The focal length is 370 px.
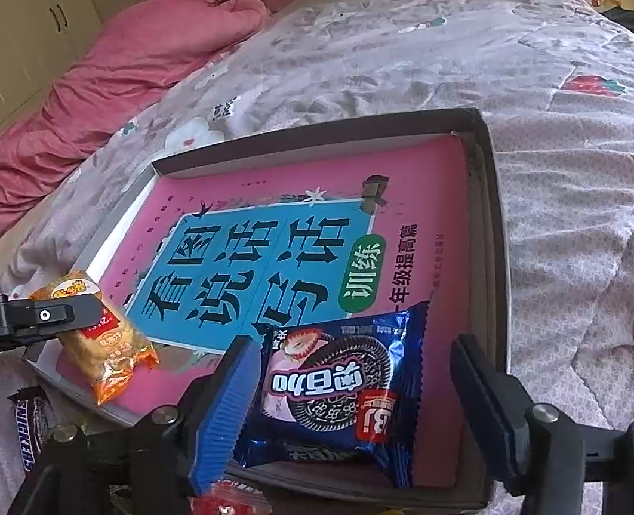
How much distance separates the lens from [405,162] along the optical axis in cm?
23.5

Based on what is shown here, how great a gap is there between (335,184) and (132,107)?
0.639 meters

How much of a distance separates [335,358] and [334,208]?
0.396 ft

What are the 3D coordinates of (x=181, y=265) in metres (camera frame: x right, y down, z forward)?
(-0.098, 0.006, 0.251)

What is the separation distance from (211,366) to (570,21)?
72.2cm

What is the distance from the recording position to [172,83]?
72.8 centimetres

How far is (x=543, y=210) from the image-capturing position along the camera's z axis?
175 mm

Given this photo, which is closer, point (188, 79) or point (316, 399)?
point (316, 399)

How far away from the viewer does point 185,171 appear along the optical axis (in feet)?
1.075

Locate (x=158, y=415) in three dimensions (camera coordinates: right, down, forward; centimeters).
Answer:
(-3.8, 3.7, 7.5)

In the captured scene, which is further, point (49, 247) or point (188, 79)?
point (188, 79)

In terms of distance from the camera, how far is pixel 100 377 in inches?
7.02

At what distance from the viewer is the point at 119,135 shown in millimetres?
582

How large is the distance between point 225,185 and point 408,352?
0.743 ft

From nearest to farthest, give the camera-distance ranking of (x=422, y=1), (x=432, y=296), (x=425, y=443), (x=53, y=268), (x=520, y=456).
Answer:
(x=520, y=456)
(x=425, y=443)
(x=432, y=296)
(x=53, y=268)
(x=422, y=1)

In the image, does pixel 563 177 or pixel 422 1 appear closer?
pixel 563 177

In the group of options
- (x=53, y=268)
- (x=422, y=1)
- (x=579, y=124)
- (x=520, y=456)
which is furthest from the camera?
(x=422, y=1)

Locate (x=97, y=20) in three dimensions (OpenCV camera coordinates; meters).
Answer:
(-1.792, -1.802, 2.038)

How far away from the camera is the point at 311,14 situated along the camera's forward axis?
0.774 m

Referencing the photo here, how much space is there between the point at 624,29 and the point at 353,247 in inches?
26.27

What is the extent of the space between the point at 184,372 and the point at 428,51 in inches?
18.84

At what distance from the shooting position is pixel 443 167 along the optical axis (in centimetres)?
21.4

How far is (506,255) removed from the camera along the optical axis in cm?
13.2
